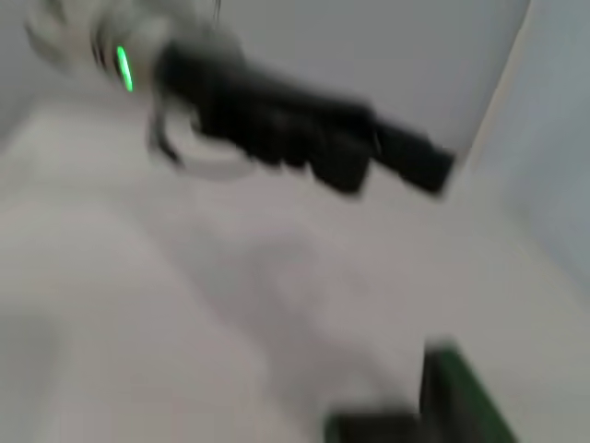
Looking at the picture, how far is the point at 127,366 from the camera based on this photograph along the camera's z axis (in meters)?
0.333

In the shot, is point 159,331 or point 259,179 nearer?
point 159,331

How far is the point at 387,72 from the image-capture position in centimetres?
67.3

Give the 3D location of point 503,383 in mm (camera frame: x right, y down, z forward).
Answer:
(143, 114, 399)

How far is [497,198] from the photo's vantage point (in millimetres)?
627

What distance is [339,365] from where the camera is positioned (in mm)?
374

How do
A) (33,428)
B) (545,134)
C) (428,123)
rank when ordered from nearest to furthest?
(33,428) < (545,134) < (428,123)

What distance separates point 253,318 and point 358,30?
1.288 ft

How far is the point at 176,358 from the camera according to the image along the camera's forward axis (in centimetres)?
34.7

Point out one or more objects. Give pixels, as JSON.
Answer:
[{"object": "case", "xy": [461, 389]}]

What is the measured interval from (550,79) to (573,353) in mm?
302

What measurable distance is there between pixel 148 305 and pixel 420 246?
0.842 feet

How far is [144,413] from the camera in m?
0.312

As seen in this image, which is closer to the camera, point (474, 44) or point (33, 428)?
point (33, 428)

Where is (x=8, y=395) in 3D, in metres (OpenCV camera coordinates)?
(-0.156, 0.092, 0.300)

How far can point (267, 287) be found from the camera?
0.420 metres

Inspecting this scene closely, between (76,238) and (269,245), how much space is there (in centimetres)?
14.7

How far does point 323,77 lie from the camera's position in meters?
0.669
